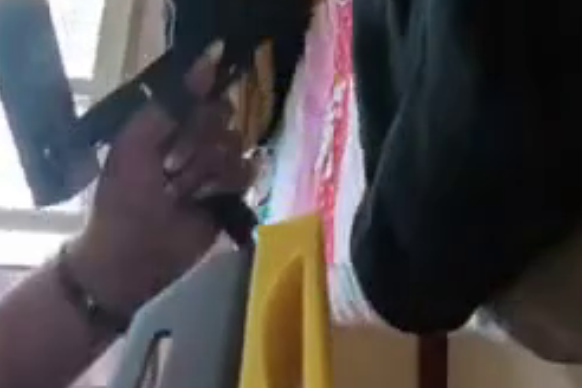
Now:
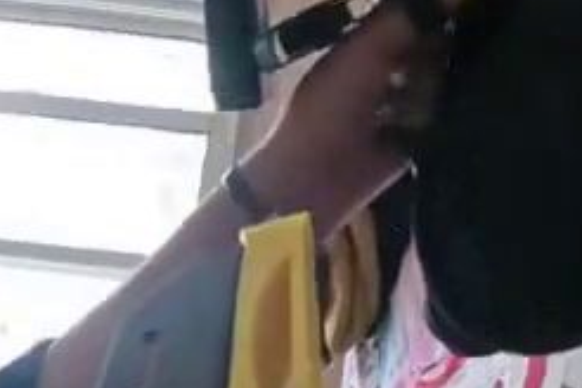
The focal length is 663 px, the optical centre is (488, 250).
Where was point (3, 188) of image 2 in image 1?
out of view
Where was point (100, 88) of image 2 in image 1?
out of view
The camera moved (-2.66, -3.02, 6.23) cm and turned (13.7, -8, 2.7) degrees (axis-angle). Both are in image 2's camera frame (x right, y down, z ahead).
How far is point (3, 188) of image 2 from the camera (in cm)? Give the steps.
Match in image 1: out of view, so can't triangulate
Depth ≈ 139.7 cm
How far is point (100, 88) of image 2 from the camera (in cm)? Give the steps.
Match in image 1: out of view, so can't triangulate
Depth ≈ 155.6 cm
